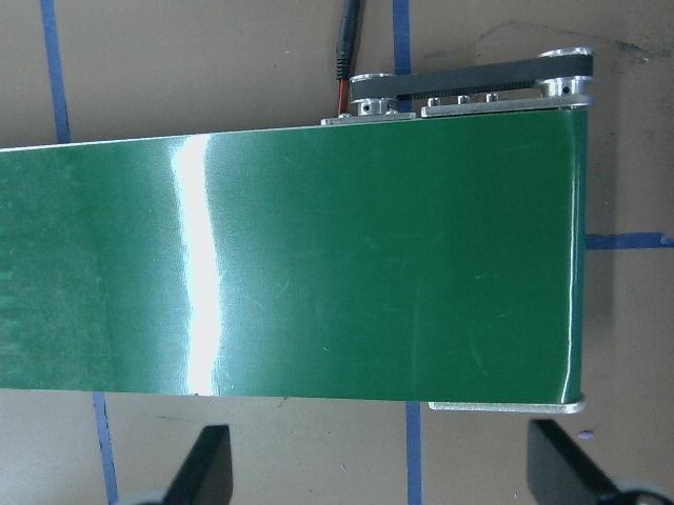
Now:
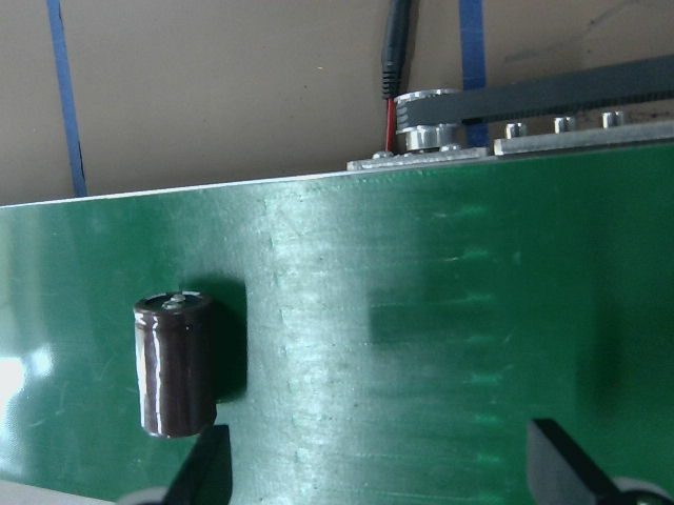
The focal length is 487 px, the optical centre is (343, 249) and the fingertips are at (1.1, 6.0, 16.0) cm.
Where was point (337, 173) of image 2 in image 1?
[315, 126]
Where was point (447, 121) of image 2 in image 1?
[386, 96]
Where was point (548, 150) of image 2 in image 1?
[454, 115]
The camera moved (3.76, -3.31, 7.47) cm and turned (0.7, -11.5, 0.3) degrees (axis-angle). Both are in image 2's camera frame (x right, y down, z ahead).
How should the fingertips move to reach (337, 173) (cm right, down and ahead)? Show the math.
Match in image 1: (315, 126)
Lens distortion: small
Without the rotation = (315, 126) rotated by (-0.7, 11.5, -0.3) degrees = (413, 131)
Disparity in x = 413 - 337 = 76 px
Pixels from centre = 413 - 343 = 70 px
Depth = (focal length * move right - pixels from centre * move ahead) / disparity = (487 * 3.76 - 70 * 7.47) / 76 = (1831.12 - 522.9) / 76 = 1308.22 / 76 = 17.2 cm
Right of the camera = (x - centre x) * depth / focal length = (337 - 343) * 17.2 / 487 = -0.2 cm
Down from the camera = (y - centre y) * depth / focal length = (173 - 249) * 17.2 / 487 = -2.7 cm
Offset = (right, down, depth) - fingertips = (-0.2, -2.7, 17.2) - (1.1, 6.0, 16.0) = (-1.3, -8.7, 1.2) cm
Between the fingers? no
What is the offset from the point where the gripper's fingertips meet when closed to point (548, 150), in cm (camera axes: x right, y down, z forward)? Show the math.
Match in image 1: (454, 115)
Lens distortion: small
Without the rotation = (454, 115) rotated by (-0.7, 11.5, -0.3) degrees = (562, 111)
Disparity in y = 111 - 150 = -39 px
Pixels from centre = 111 - 249 = -138 px
Depth = (focal length * move down - pixels from centre * move ahead) / disparity = (487 * (-3.31) - (-138) * 7.47) / (-39) = (-1611.97 - (-1030.86)) / (-39) = -581.11 / (-39) = 14.9 cm
Right of the camera = (x - centre x) * depth / focal length = (548 - 343) * 14.9 / 487 = 6.3 cm
Down from the camera = (y - centre y) * depth / focal length = (150 - 249) * 14.9 / 487 = -3.0 cm
Offset = (right, down, depth) - fingertips = (6.3, -3.0, 14.9) - (1.1, 6.0, 16.0) = (5.2, -9.0, -1.1) cm
Between the fingers? no
